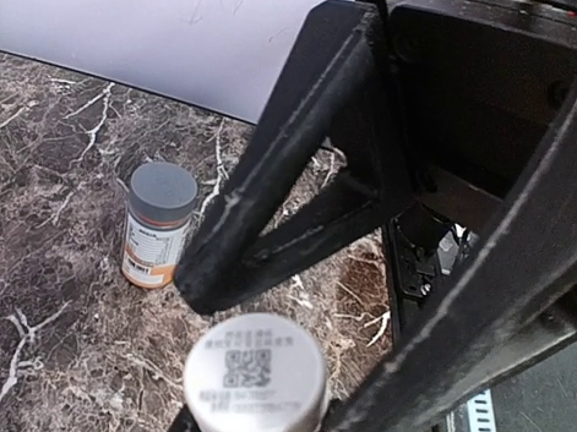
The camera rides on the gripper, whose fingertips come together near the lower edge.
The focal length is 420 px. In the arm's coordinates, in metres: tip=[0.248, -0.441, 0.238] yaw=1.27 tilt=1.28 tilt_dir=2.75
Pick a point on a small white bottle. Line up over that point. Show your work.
Small white bottle: at (256, 397)
Going straight down, the gripper lands at: (263, 419)
Gap right in the image: about -0.012 m
Gap up in the image: about -0.007 m (as if seen from straight overhead; perspective puts the point's pixel above the landing spot)
Image right, in the arm's axes = (cos(yaw), sin(yaw)) = (cos(1.27), sin(1.27)) = (0.296, 0.955)
Image up, in the arm's axes = (-sin(yaw), cos(yaw)) = (-0.955, 0.296)
Move = gap right * image right + gap up * image up = -0.012 * (0.296, 0.955) + (-0.007) * (-0.955, 0.296) = (0.003, -0.014) m
New position = tip + move = (0.248, -0.441) + (0.003, -0.014) = (0.251, -0.455) m
Distance to move = sqrt(0.003^2 + (-0.014)^2) = 0.014 m
Lined up to begin with (within 0.02 m)? 0.014 < 0.02, so yes
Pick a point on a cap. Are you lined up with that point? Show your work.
Cap: at (163, 191)
Going straight down, the gripper lands at: (263, 419)
Gap right in the image: about -0.037 m
Gap up in the image: about 0.198 m
Image right, in the arm's axes = (cos(yaw), sin(yaw)) = (cos(1.27), sin(1.27)) = (0.296, 0.955)
Image up, in the arm's axes = (-sin(yaw), cos(yaw)) = (-0.955, 0.296)
Move = gap right * image right + gap up * image up = -0.037 * (0.296, 0.955) + 0.198 * (-0.955, 0.296) = (-0.200, 0.023) m
New position = tip + move = (0.248, -0.441) + (-0.200, 0.023) = (0.048, -0.418) m
Distance to move = sqrt((-0.200)^2 + 0.023^2) = 0.201 m
Lined up (within 0.02 m)? 0.201 >= 0.02, so no
